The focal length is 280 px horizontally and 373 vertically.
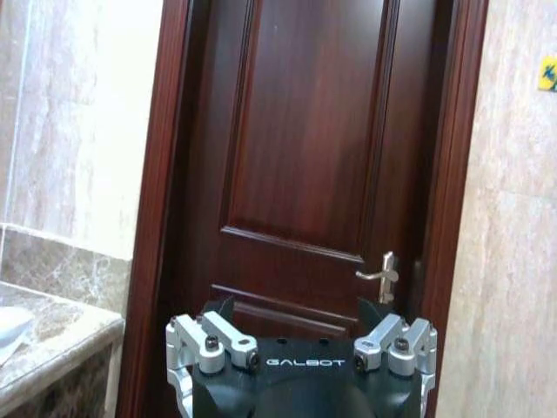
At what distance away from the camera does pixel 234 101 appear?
33.63 inches

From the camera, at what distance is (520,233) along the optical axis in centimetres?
72.2

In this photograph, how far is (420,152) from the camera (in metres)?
0.81

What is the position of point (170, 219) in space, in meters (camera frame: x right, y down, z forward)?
(-0.307, 0.017, 0.779)

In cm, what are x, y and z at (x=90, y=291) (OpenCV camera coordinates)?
(-51.0, 16.0, 74.9)

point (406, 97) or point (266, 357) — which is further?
point (406, 97)

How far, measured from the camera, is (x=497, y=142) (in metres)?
0.72

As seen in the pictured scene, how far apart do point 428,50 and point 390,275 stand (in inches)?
19.66

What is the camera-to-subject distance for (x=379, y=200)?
0.83 metres

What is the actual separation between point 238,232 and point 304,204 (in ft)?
0.68

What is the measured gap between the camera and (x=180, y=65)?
75.5 cm

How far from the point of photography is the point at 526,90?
0.72m

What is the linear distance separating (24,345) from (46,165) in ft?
1.31

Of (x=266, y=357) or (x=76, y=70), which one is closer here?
(x=266, y=357)

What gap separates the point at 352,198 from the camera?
0.84 meters

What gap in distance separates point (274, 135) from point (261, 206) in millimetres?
165

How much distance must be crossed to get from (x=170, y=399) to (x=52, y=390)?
0.34 meters

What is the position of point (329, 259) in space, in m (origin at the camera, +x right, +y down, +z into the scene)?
(0.141, 0.106, 0.838)

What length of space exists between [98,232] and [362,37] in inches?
33.79

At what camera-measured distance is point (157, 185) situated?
74.5 cm

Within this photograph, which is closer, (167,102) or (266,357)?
(266,357)
